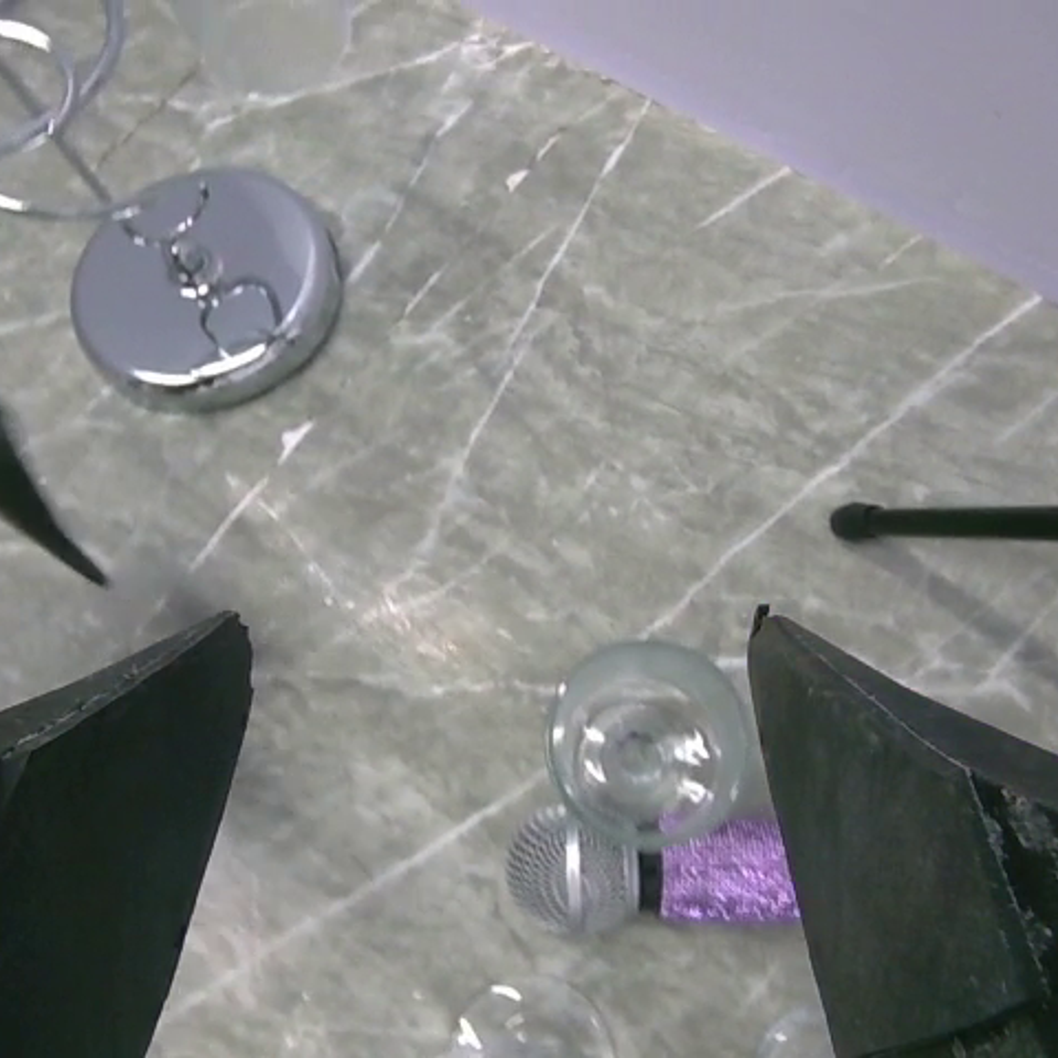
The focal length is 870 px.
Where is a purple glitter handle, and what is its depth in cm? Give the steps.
Location: (726, 876)
Opposite edges: (730, 823), (730, 922)
Size in pixels = 922 - 823 = 99 px
True size ≈ 3.6 cm
Depth = focal length · true size / size in pixels = 870 · 3.6 / 99 = 31.6 cm
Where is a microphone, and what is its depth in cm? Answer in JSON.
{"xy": [574, 880], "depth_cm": 33.0}
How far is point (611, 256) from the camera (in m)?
0.475
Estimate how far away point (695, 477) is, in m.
0.431
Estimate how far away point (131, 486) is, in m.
0.451
